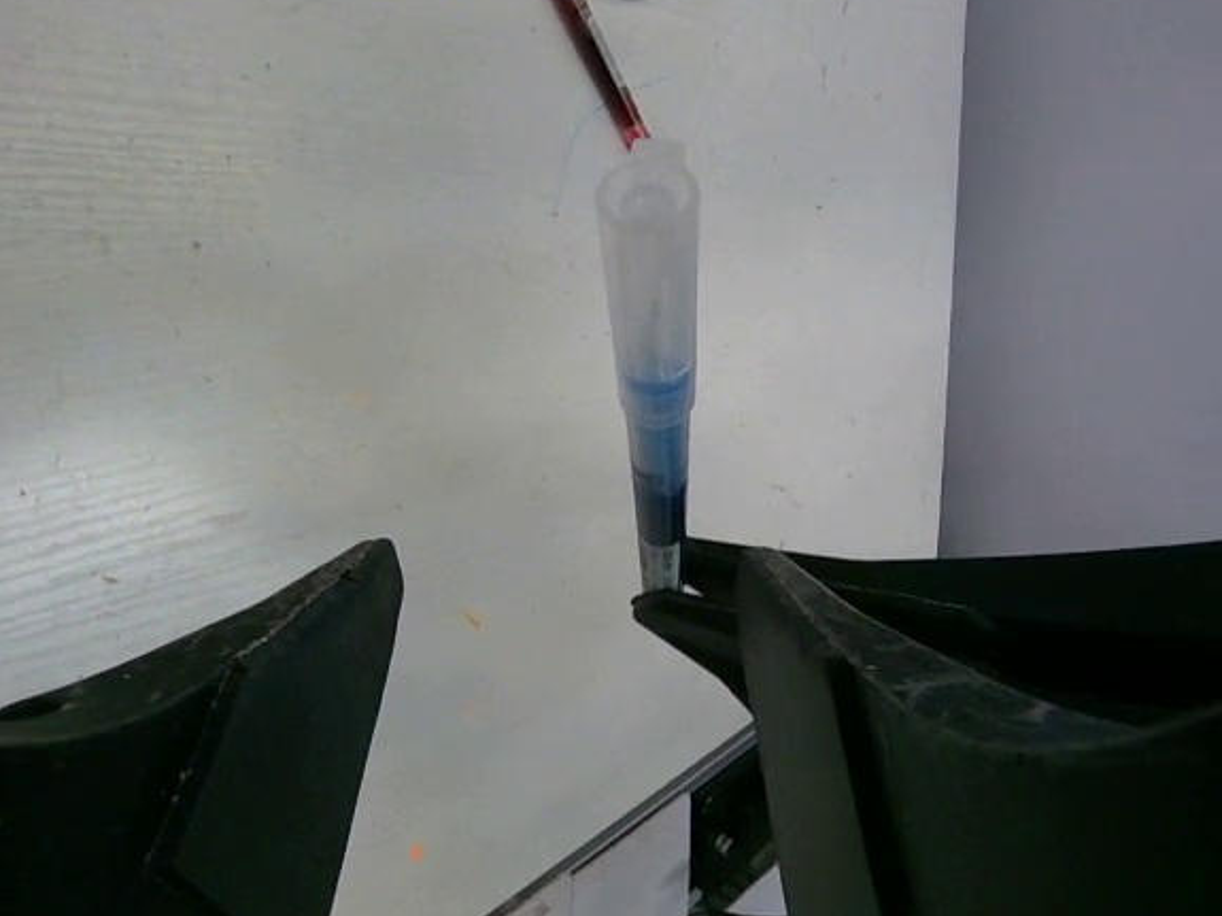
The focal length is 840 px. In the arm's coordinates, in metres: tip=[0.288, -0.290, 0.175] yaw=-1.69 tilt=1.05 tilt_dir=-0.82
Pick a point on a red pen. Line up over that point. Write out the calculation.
Red pen: pixel (613, 83)
Spot straight below the gripper: (201, 468)
Gap right in the picture ≈ 0.166 m
Gap up in the picture ≈ 0.141 m
Picture right, in the arm's axes = (cos(yaw), sin(yaw)) = (cos(-1.69), sin(-1.69)) = (-0.119, -0.993)
Picture up, in the arm's axes = (-sin(yaw), cos(yaw)) = (0.993, -0.119)
Move = gap right * picture right + gap up * picture up = 0.166 * (-0.119, -0.993) + 0.141 * (0.993, -0.119) = (0.120, -0.182) m
New position = tip + move = (0.288, -0.290) + (0.120, -0.182) = (0.408, -0.472) m
Length of the move = sqrt(0.120^2 + (-0.182)^2) = 0.218 m
Already lined up (within 0.02 m)? 0.218 >= 0.02, so no
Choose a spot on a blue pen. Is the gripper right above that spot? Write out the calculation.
Blue pen: pixel (649, 194)
Spot straight below the gripper: (201, 468)
Gap right in the picture ≈ -0.021 m, ignoring height (the point only appears right of the landing spot because of the viewpoint)
Gap up in the picture ≈ 0.057 m
Picture right, in the arm's axes = (cos(yaw), sin(yaw)) = (cos(-1.69), sin(-1.69)) = (-0.119, -0.993)
Picture up, in the arm's axes = (-sin(yaw), cos(yaw)) = (0.993, -0.119)
Move = gap right * picture right + gap up * picture up = -0.021 * (-0.119, -0.993) + 0.057 * (0.993, -0.119) = (0.059, 0.014) m
New position = tip + move = (0.288, -0.290) + (0.059, 0.014) = (0.347, -0.276) m
Length of the move = sqrt(0.059^2 + 0.014^2) = 0.061 m
Lined up (within 0.02 m)? 0.061 >= 0.02, so no
